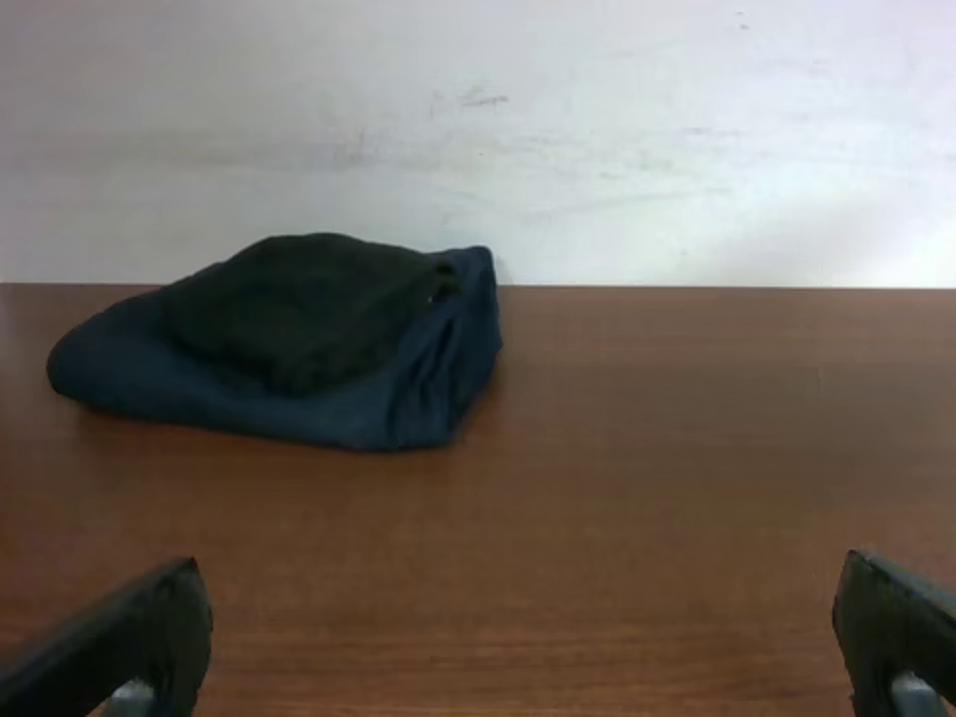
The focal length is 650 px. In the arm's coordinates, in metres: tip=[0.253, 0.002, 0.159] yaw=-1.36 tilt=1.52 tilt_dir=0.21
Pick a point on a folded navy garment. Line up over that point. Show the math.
Folded navy garment: pixel (367, 413)
Where the gripper would land: below the picture
Offset right in the picture ~ -0.094 m
Offset up in the picture ~ 0.256 m
Picture right, in the arm's axes = (cos(yaw), sin(yaw)) = (cos(-1.36), sin(-1.36)) = (0.209, -0.978)
Picture up, in the arm's axes = (-sin(yaw), cos(yaw)) = (0.978, 0.209)
Move = offset right * picture right + offset up * picture up = -0.094 * (0.209, -0.978) + 0.256 * (0.978, 0.209) = (0.231, 0.145) m
Goal = tip + move = (0.253, 0.002) + (0.231, 0.145) = (0.484, 0.147) m
Distance to move = sqrt(0.231**2 + 0.145**2) = 0.273 m
Already lined up (within 0.02 m)? 0.273 >= 0.02, so no
